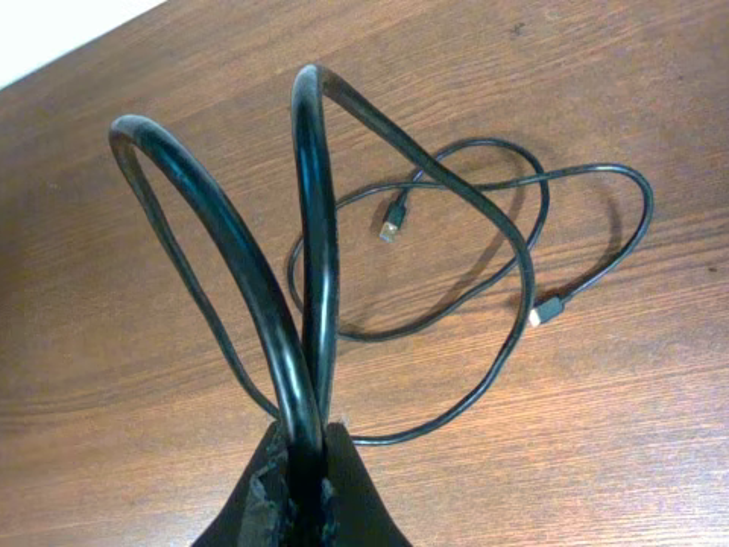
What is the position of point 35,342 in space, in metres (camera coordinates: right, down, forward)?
(-0.358, 0.075, 0.502)

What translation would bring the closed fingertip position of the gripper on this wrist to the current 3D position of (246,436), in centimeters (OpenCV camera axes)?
(-9.4, 10.9, 32.9)

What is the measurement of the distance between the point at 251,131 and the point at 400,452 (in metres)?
0.32

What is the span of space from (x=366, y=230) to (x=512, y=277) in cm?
12.3

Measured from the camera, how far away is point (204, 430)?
43.5 centimetres

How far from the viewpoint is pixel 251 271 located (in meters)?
0.08

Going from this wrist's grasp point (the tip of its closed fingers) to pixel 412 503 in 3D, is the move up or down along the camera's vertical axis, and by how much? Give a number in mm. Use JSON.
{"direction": "down", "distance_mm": 143}

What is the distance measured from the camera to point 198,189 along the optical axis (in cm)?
8.2

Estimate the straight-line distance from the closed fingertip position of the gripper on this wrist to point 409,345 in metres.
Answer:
0.31

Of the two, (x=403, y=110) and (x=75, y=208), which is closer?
(x=403, y=110)

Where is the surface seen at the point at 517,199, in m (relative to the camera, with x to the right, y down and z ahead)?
(0.118, -0.057, 0.397)

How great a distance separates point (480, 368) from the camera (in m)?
0.39

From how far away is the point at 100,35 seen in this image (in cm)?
54.3

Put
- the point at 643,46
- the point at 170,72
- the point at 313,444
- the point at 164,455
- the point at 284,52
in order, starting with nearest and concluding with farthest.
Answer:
the point at 313,444
the point at 643,46
the point at 164,455
the point at 284,52
the point at 170,72

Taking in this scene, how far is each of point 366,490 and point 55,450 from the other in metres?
0.54

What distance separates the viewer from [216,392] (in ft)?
1.44

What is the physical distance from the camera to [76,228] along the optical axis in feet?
1.67

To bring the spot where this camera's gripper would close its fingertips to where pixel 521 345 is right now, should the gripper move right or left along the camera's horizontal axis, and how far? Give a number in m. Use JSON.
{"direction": "right", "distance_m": 0.126}

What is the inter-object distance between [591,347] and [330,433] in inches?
12.95

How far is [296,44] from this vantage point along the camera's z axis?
47.1 centimetres

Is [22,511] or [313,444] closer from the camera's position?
[313,444]

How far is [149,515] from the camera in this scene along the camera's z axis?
43.6 centimetres

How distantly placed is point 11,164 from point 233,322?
36.8 centimetres

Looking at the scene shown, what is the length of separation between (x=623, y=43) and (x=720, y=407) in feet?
0.89

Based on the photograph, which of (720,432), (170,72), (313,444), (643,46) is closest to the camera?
(313,444)

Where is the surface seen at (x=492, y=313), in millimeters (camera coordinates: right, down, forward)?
(97, 31, 388)

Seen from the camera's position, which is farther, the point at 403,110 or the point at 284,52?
the point at 284,52
